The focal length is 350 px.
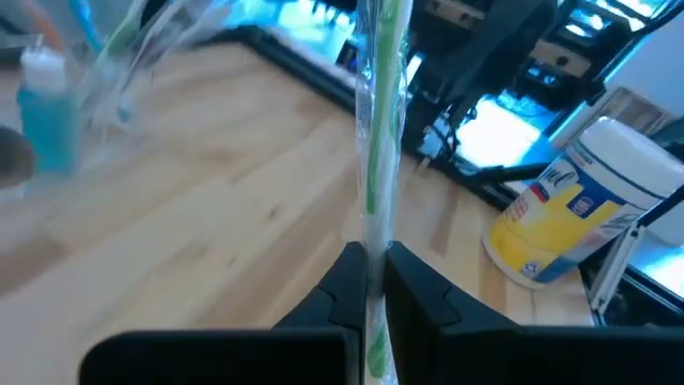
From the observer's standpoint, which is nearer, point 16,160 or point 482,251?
point 16,160

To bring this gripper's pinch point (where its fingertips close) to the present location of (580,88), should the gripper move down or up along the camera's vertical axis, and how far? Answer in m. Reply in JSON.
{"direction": "up", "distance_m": 0.083}

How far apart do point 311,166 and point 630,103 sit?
4.19m

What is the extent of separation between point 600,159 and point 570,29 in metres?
0.23

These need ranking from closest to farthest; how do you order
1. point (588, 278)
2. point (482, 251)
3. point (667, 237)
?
point (482, 251), point (588, 278), point (667, 237)

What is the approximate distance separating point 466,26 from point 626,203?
0.29 m

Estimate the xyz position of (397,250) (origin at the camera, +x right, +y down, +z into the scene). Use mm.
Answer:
(15, 15, 97)

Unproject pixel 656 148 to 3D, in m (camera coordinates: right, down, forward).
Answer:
(0.334, -0.051, 0.366)

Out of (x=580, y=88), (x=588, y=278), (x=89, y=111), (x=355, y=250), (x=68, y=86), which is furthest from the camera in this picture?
(x=588, y=278)

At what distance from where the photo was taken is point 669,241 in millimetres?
3266

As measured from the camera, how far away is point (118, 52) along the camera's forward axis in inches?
11.27

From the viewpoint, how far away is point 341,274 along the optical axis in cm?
8.1

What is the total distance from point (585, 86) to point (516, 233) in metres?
0.27

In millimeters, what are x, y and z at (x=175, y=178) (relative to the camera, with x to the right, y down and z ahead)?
(-164, -17, 335)

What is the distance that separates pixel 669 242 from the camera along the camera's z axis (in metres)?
3.27

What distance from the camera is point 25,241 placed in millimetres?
235

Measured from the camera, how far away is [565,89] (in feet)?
0.69

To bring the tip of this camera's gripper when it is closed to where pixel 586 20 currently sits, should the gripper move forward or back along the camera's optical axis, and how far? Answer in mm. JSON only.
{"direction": "forward", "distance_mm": 78}

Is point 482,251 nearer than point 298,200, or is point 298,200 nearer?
point 298,200

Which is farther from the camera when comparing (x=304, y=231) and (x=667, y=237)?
(x=667, y=237)

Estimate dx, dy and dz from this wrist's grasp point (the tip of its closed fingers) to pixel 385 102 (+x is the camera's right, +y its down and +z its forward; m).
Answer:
(0.001, -0.044, -0.017)

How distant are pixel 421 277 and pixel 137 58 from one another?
0.32 m

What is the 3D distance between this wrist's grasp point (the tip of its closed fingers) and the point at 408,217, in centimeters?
35.7

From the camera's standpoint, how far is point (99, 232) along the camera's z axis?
26.3cm

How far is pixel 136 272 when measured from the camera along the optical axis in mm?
253

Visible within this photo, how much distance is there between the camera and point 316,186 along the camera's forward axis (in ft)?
1.39

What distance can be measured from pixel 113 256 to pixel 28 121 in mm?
114
